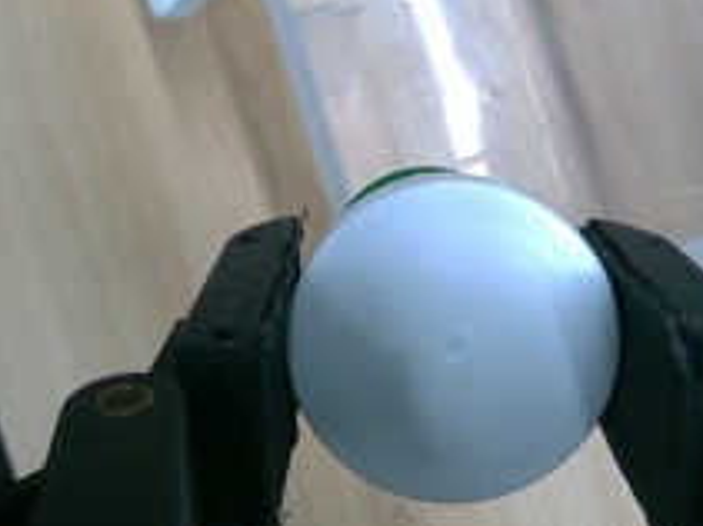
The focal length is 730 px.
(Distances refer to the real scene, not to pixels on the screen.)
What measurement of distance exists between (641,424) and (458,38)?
22.4 centimetres

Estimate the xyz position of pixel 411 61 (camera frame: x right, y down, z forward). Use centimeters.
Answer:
(2.4, -7.9, 27.9)

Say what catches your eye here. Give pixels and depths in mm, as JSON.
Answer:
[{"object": "wooden desk", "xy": [58, 164], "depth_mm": 279}]

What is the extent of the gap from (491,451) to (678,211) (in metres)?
0.230

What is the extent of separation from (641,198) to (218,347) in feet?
0.810

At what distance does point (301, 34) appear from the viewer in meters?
0.278

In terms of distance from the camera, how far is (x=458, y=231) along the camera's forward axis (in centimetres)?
8.4

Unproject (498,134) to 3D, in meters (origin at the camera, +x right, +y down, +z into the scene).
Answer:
(0.058, -0.050, 0.280)

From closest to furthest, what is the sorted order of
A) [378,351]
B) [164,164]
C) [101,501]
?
[101,501] → [378,351] → [164,164]

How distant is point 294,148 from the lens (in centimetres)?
28.0

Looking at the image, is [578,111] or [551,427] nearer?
[551,427]

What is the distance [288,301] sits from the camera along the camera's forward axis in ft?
0.294

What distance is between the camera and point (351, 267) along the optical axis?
0.279ft

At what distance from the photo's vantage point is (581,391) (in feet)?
0.279

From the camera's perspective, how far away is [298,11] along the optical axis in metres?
0.278

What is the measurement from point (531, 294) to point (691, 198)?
231mm

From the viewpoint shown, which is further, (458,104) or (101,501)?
(458,104)

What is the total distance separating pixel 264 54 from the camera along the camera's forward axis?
10.97 inches
